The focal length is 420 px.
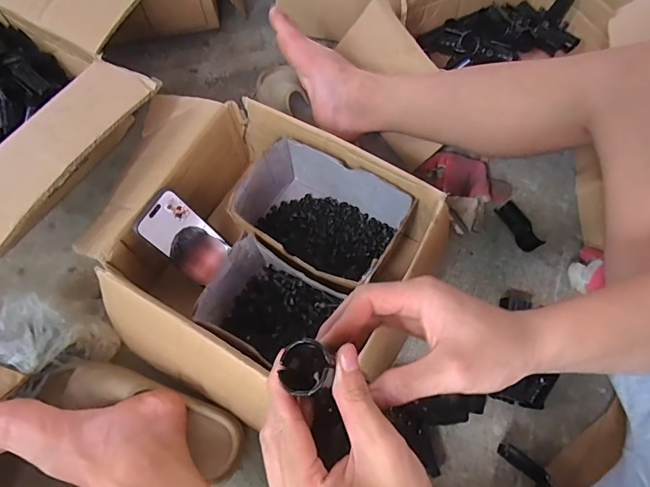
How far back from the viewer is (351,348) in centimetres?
25.8

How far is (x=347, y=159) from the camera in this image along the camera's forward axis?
1.855 ft

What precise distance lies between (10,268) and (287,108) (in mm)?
479

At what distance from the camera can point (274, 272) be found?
604 mm

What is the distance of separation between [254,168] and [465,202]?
1.027ft

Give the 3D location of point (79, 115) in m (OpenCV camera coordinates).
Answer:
(-0.320, -0.167, 0.552)

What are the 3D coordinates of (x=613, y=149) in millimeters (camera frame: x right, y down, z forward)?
(316, -104, 466)

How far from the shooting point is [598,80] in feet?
1.473

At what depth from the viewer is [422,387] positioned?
0.265 m

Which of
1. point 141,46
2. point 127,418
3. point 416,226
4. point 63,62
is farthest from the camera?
point 141,46

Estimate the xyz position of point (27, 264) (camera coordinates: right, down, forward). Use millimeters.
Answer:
(-442, 32, 630)

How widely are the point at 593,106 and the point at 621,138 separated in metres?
0.045

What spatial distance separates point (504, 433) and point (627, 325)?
11.40 inches

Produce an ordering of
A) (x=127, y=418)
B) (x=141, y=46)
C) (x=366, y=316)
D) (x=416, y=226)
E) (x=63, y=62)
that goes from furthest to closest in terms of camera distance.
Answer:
(x=141, y=46) > (x=63, y=62) > (x=416, y=226) > (x=127, y=418) > (x=366, y=316)

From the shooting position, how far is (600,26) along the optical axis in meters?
0.751

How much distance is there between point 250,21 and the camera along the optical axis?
33.44 inches

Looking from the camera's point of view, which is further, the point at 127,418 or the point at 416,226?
the point at 416,226

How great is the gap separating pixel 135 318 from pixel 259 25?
63.5 cm

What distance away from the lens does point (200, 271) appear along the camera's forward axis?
578 mm

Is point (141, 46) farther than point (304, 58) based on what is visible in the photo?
Yes

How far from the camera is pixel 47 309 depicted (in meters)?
0.518

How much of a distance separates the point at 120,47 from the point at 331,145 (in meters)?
0.537
